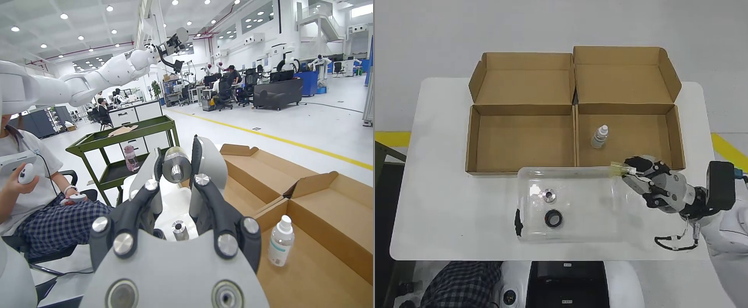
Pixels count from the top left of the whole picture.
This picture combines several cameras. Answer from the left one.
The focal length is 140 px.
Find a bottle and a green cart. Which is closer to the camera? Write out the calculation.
Bottle: pixel (279, 240), depth ≈ 23.3 cm
Green cart: pixel (128, 137), depth ≈ 93.2 cm
Comparison: 23.3 < 93.2
Answer: bottle
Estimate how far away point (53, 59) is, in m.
5.80
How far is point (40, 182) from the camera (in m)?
0.62
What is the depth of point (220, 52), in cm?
598.7
